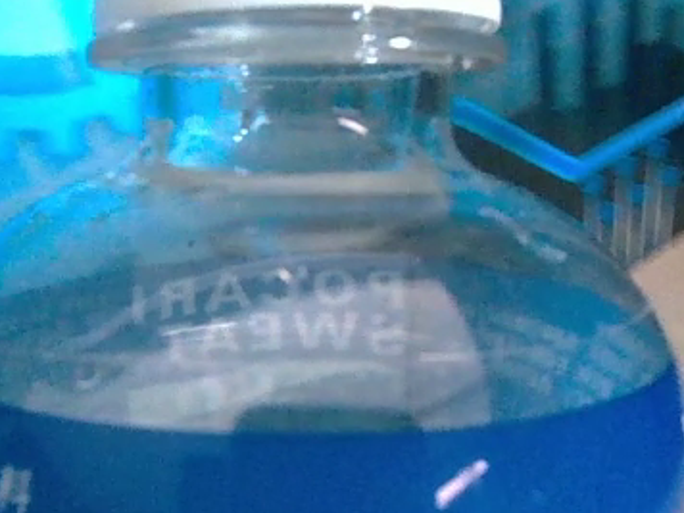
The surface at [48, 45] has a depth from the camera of 36.3 centimeters.
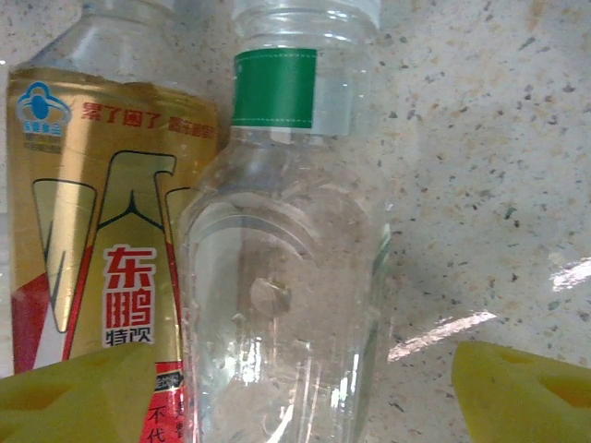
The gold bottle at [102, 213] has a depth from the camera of 10.4 centimeters.
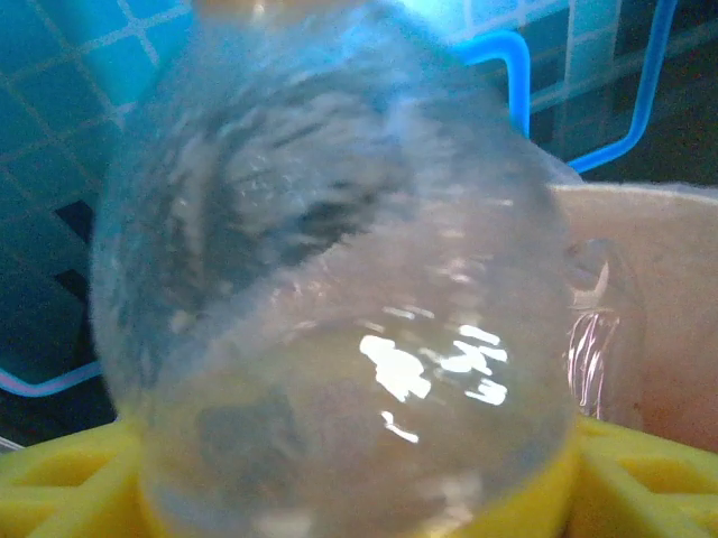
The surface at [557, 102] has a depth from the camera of 34.0 centimeters.
